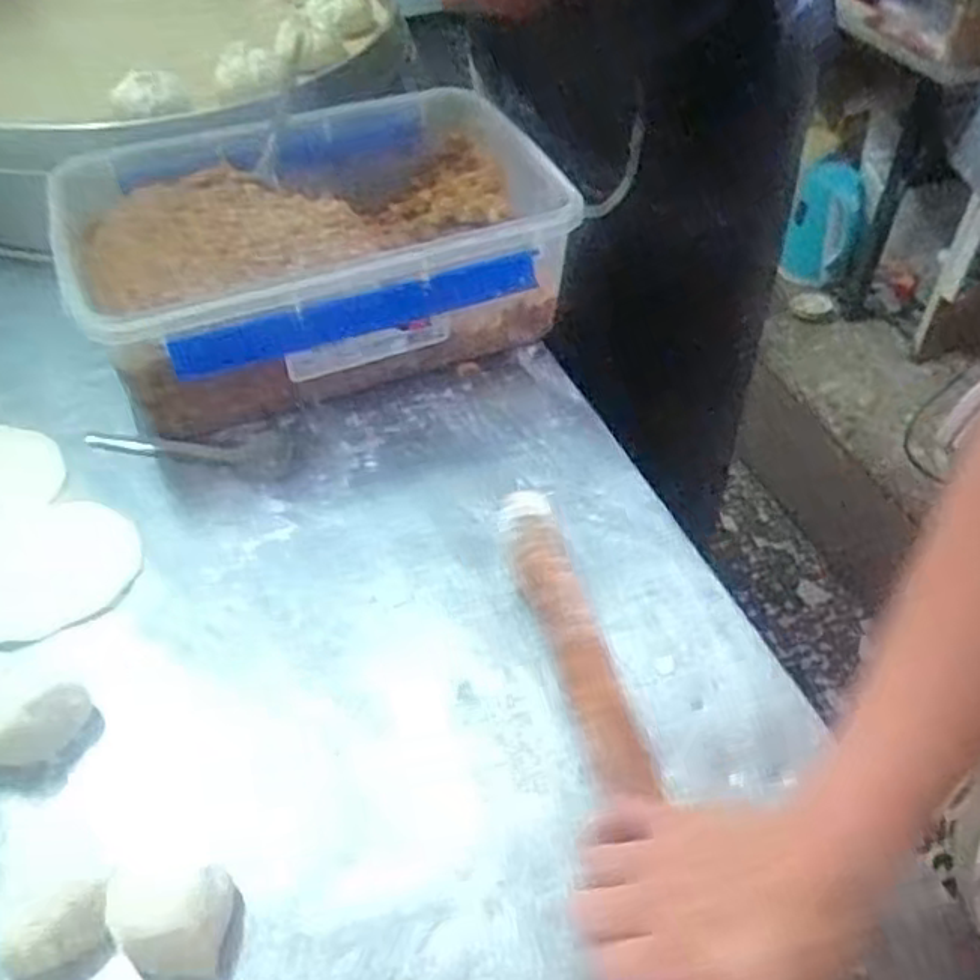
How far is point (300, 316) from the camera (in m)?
0.664
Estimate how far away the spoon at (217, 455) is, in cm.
65.8
